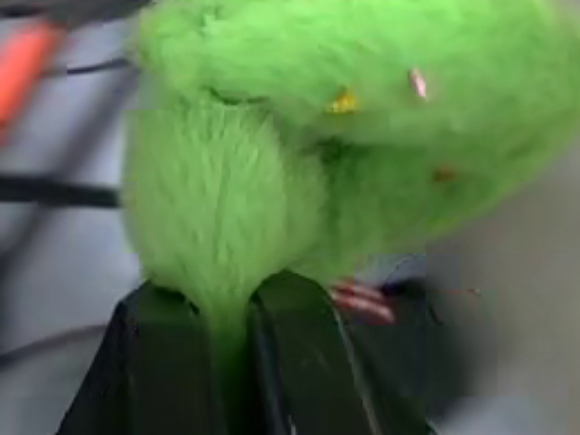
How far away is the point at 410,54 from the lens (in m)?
0.089

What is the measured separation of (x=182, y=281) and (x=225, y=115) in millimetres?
17

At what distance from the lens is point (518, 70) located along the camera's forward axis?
95 mm

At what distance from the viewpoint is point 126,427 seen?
69 millimetres

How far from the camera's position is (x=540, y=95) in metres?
0.100

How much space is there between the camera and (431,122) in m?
0.097

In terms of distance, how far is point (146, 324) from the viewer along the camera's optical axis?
79 millimetres

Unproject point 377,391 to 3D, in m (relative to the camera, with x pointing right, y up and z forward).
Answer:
(0.007, -0.015, 0.076)

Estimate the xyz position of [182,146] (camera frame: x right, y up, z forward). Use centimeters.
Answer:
(-1.1, 0.7, 8.7)

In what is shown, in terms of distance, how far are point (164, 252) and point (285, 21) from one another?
25 mm

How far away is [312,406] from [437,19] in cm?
3.9

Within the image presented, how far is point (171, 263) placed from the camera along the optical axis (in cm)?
8.6

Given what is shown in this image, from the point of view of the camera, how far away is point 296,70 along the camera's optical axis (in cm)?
8.9

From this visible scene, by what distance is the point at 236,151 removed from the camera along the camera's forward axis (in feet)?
0.286

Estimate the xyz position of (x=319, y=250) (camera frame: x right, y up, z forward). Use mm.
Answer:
(3, -4, 99)

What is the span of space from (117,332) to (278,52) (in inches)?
1.24
